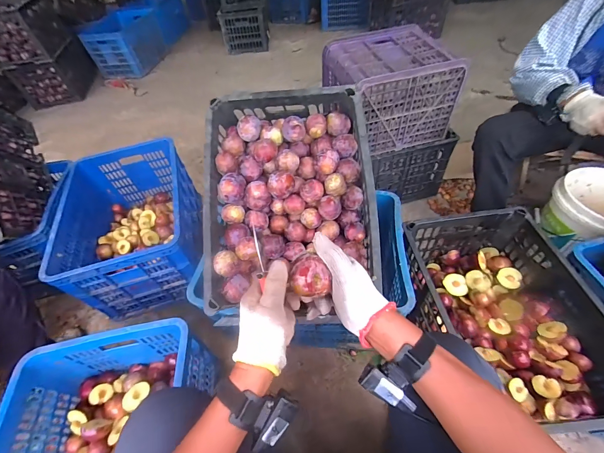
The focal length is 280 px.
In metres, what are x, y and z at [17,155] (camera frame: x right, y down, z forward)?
(-0.957, -0.240, 0.957)

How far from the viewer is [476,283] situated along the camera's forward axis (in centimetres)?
79.4

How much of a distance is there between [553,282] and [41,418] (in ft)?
4.052

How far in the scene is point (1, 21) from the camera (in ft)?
5.505

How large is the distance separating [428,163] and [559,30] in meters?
0.495

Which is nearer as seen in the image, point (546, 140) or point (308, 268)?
point (308, 268)

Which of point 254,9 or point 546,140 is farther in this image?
point 254,9

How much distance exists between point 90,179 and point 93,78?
1603 mm

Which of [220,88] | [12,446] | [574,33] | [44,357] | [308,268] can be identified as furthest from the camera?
[220,88]

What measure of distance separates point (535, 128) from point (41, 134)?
235.3 cm

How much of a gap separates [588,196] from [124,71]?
8.985ft

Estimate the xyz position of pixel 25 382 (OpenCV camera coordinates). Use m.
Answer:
(-0.574, 0.324, 0.591)

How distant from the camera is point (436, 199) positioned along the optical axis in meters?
1.183

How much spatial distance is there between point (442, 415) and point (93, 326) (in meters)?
1.054

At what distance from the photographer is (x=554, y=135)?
85.9 centimetres

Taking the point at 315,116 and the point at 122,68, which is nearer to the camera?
the point at 315,116

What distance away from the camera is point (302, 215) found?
0.661m

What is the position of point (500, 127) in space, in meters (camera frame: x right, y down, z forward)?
(0.551, -0.274, 0.790)

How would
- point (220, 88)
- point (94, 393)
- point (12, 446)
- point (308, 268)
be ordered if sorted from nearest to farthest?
point (308, 268) → point (12, 446) → point (94, 393) → point (220, 88)

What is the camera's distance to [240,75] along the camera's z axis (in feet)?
6.605

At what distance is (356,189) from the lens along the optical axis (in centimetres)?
65.6

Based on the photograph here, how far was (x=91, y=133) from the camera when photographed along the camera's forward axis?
1.704 m

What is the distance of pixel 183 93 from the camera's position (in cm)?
195.8
